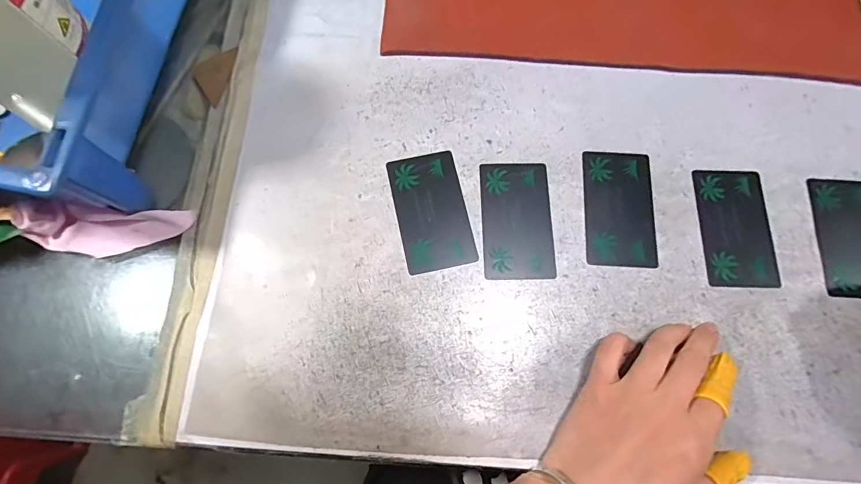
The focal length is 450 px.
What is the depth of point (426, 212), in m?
0.317
